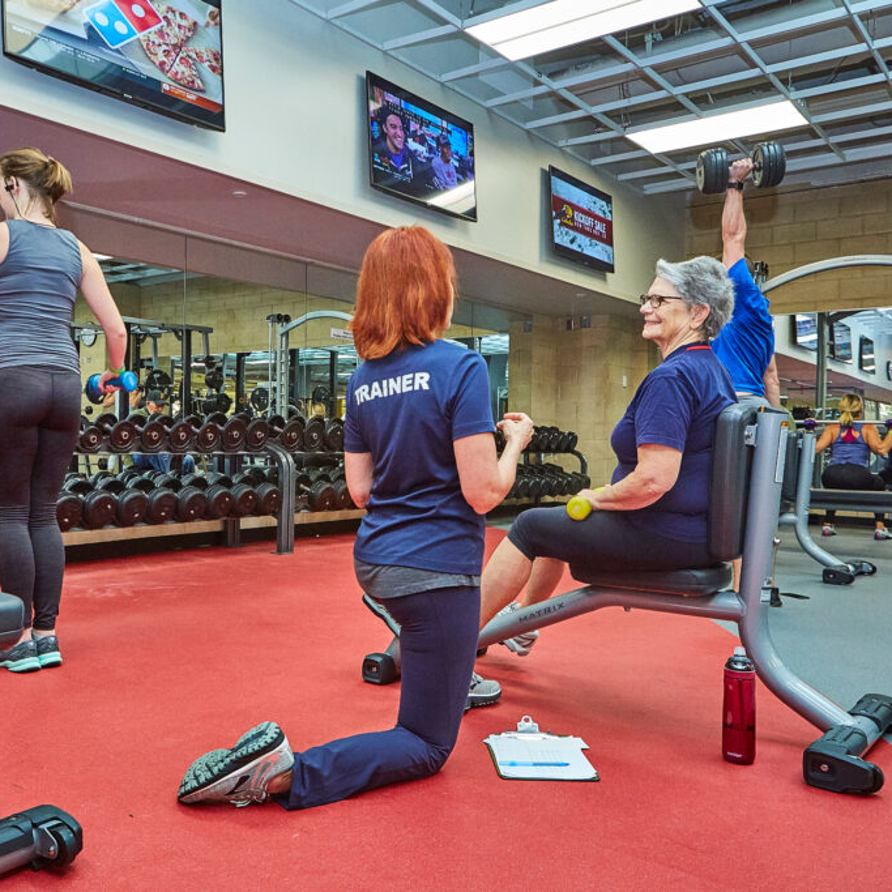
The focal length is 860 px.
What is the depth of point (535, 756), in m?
1.866
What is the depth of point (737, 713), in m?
1.875
